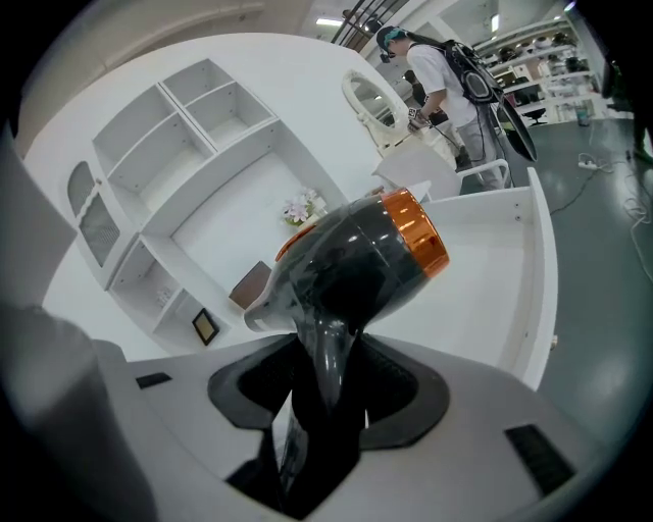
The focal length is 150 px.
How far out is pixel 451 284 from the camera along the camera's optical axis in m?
0.251

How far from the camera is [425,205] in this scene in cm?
38.2

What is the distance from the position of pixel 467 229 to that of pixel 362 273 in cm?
40.7

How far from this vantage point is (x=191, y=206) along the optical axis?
53.8cm

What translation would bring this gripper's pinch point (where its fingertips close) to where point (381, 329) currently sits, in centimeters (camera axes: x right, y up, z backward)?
(11.6, -9.1, -18.6)

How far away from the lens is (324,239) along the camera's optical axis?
0.287ft

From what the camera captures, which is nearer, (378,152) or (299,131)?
(299,131)

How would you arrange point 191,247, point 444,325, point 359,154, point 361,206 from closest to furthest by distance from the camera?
1. point 361,206
2. point 444,325
3. point 191,247
4. point 359,154

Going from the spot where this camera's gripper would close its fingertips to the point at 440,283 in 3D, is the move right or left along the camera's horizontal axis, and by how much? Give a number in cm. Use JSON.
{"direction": "right", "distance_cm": 23.5}

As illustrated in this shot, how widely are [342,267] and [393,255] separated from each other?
0.027 m

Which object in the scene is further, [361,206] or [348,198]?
[348,198]

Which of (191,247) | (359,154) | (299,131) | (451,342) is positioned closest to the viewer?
(451,342)

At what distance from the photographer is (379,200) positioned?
8.2 centimetres

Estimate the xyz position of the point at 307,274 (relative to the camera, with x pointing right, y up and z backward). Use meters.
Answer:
(-0.012, -0.009, -0.091)

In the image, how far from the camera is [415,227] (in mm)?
71

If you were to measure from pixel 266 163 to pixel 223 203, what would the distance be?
31.0 centimetres

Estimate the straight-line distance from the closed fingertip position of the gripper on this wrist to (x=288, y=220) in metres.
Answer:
0.591

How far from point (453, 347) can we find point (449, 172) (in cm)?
86.1

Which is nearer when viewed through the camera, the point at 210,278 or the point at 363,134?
the point at 210,278

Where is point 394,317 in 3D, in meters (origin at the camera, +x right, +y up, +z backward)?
(0.137, -0.119, -0.294)

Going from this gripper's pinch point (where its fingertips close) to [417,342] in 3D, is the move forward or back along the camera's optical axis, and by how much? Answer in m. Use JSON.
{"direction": "forward", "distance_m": 0.118}

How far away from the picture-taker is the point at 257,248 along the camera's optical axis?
749mm

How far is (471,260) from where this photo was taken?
0.810ft

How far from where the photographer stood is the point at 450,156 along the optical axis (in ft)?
2.375

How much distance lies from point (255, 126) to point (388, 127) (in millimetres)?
1105

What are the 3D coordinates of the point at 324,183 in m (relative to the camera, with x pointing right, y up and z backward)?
(-0.013, 0.358, -0.672)
